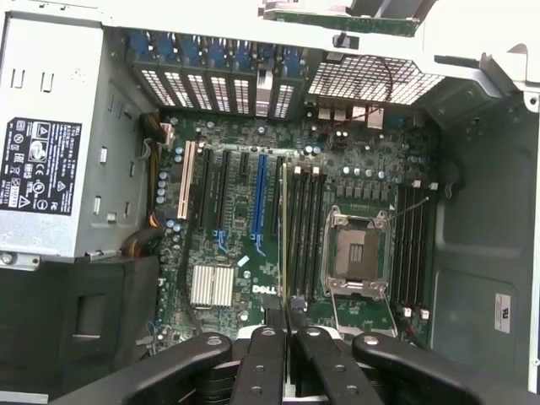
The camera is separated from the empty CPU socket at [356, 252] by 37.8 cm.
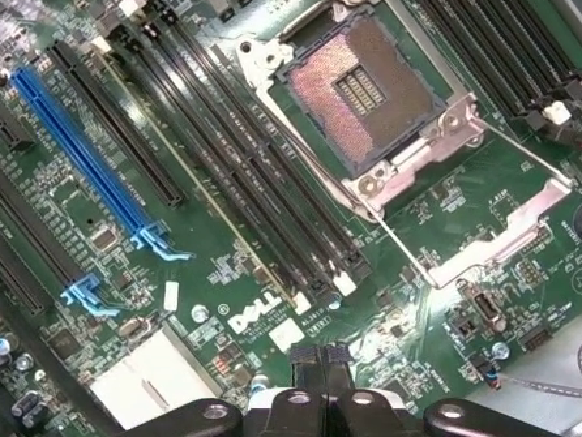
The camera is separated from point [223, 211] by 23.6 cm.
